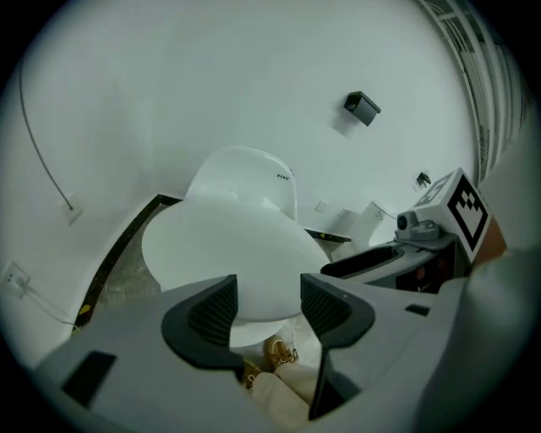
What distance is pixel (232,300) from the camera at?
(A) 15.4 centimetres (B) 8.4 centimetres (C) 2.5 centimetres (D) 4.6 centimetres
(B) 8.4 centimetres
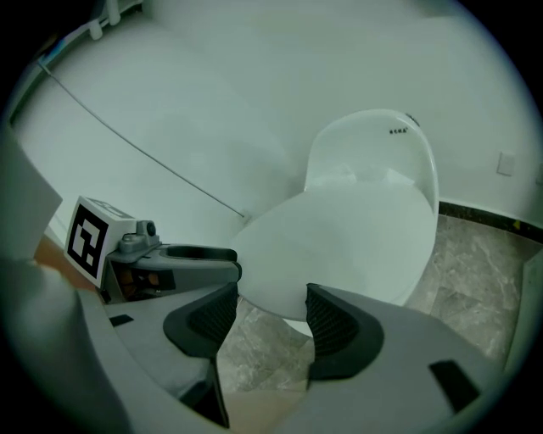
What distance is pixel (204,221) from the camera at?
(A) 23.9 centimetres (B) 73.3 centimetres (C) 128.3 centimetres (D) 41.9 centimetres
(B) 73.3 centimetres
